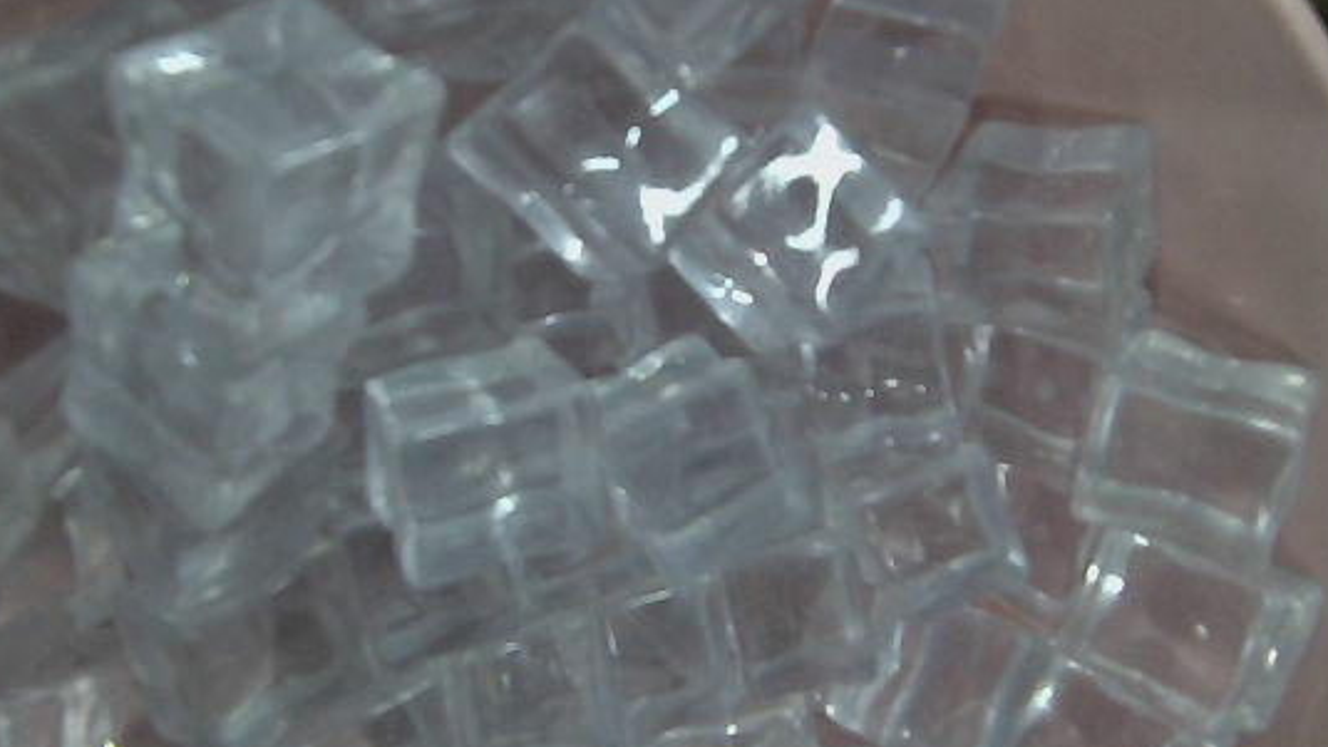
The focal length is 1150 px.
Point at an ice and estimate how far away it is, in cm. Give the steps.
Pixel: (1192, 457)
Opposite edges: (1171, 536), (1220, 356)
Size in pixels = sqrt((1220 - 1171)^2 + (536 - 356)^2) = 187 px
Actual size: about 2.6 cm
Distance = focal length * actual size / size in pixels = 1150 * 2.6 / 187 = 16.0 cm
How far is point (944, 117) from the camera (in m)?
0.148
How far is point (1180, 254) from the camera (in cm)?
15.8
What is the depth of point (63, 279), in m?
0.115
